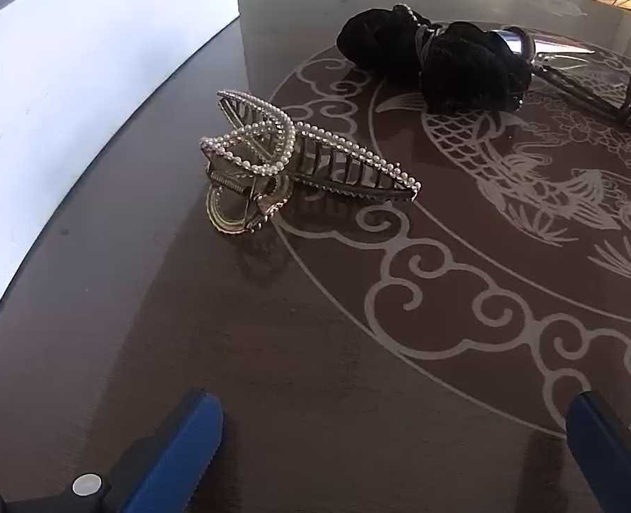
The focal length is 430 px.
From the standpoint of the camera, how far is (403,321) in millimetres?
134

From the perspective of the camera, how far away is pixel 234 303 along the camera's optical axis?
14.5 centimetres

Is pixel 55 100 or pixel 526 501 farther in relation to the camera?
pixel 55 100

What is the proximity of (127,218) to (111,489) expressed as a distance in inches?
5.13

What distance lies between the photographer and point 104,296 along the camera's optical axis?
0.153m

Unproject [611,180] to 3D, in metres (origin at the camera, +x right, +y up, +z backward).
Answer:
(0.139, 0.038, -0.169)

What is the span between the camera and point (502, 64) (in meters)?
0.180

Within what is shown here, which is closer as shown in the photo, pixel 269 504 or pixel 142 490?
pixel 142 490

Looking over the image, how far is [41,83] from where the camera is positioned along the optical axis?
15.6 cm

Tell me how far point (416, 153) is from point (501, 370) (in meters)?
0.107

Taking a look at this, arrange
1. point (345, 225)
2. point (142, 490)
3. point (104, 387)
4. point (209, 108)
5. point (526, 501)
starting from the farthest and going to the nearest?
1. point (209, 108)
2. point (345, 225)
3. point (104, 387)
4. point (526, 501)
5. point (142, 490)

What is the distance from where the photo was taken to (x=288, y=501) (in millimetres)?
104

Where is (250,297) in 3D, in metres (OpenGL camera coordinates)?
(-0.022, -0.014, -0.146)

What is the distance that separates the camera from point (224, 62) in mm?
269

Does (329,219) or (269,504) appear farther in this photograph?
(329,219)

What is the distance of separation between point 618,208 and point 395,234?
0.341 feet

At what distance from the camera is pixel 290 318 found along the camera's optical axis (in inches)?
5.49

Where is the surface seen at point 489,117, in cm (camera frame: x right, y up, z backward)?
(8.8, 7.3, -20.5)

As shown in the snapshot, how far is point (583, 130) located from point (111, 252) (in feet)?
0.790

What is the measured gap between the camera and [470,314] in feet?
0.438

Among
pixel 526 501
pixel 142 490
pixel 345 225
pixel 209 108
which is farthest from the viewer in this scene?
pixel 209 108

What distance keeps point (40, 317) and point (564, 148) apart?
251 mm

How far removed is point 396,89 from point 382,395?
6.77 inches
